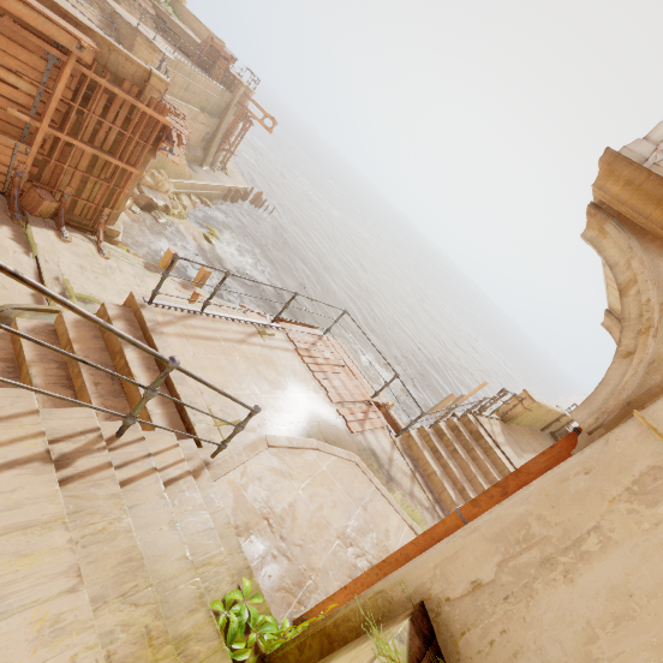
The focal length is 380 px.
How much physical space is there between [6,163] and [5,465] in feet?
40.5

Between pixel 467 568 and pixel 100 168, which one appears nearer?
pixel 467 568

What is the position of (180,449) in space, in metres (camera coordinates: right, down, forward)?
(-1.55, 1.22, 3.87)

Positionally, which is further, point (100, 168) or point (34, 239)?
point (100, 168)

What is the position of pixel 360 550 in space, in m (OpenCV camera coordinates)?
(0.41, 3.07, 5.20)

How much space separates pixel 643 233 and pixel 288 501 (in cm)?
458

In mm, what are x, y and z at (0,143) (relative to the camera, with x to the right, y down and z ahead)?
(-8739, -4927, 10397)

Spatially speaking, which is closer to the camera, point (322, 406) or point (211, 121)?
point (322, 406)

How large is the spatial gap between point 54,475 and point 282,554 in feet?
9.46

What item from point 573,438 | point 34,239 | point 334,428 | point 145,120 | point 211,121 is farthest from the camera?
point 211,121

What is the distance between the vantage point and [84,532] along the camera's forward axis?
237 centimetres

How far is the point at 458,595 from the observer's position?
206cm

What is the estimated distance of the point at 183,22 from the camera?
31.9 meters

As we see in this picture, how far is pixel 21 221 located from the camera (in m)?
10.6

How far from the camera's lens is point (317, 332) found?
34.0 ft

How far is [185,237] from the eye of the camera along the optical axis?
82.3 ft

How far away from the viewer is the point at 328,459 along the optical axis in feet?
20.5

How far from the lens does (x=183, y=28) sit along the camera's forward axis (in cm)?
2755

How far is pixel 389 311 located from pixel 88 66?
46359mm

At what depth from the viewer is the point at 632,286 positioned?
2176mm

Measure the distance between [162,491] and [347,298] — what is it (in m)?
41.4

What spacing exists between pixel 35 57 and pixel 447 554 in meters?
13.7

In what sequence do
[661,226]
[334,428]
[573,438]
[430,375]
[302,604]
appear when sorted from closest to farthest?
[661,226] → [573,438] → [302,604] → [334,428] → [430,375]
